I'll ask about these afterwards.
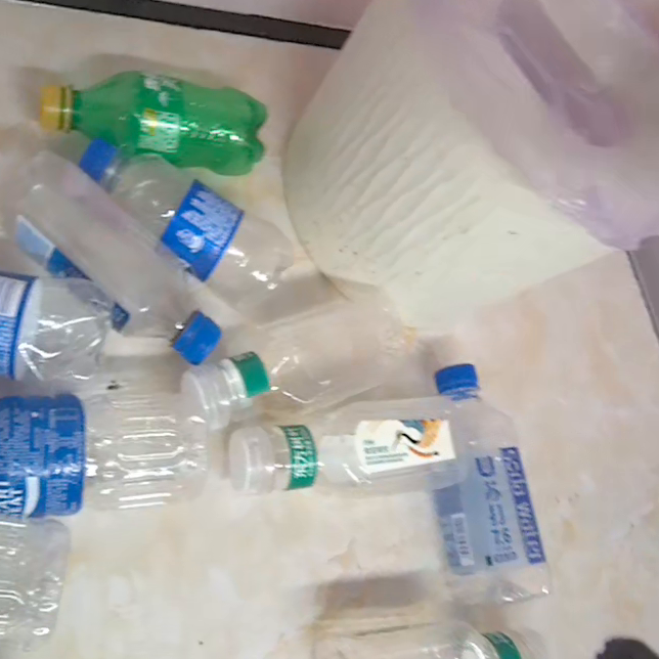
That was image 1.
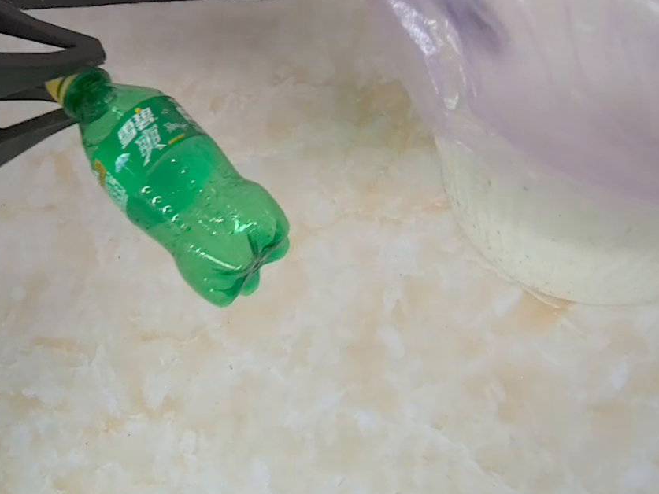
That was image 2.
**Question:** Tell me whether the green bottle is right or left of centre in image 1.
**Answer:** left

